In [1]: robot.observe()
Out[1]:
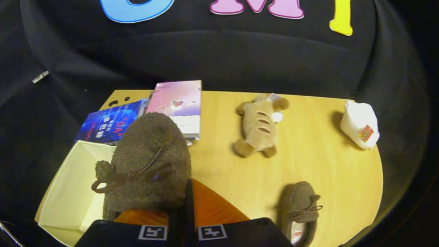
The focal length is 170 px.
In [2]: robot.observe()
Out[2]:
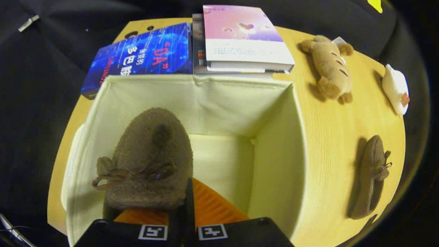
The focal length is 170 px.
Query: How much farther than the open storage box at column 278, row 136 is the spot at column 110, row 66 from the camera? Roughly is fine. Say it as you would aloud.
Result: eleven centimetres
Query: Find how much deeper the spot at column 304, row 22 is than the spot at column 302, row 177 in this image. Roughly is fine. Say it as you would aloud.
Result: thirty-six centimetres
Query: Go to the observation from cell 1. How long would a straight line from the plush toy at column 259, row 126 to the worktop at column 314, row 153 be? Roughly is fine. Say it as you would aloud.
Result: twenty-one centimetres
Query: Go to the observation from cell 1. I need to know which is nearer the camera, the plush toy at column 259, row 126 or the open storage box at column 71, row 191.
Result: the open storage box
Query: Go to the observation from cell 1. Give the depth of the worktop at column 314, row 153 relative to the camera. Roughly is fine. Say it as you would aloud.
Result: forty-five centimetres
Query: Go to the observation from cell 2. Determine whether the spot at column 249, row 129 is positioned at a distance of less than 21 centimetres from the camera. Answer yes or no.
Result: no
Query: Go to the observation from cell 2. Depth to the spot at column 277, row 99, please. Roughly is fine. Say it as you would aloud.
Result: eighteen centimetres
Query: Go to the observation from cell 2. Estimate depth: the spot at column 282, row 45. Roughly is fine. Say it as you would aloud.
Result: twenty-eight centimetres
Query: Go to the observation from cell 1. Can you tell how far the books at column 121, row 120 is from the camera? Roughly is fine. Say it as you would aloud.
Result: forty-six centimetres
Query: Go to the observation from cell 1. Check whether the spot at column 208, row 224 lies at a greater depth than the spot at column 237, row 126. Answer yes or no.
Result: no
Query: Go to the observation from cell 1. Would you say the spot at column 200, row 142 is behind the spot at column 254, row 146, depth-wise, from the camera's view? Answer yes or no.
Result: yes
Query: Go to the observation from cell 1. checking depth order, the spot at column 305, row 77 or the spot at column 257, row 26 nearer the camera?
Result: the spot at column 257, row 26
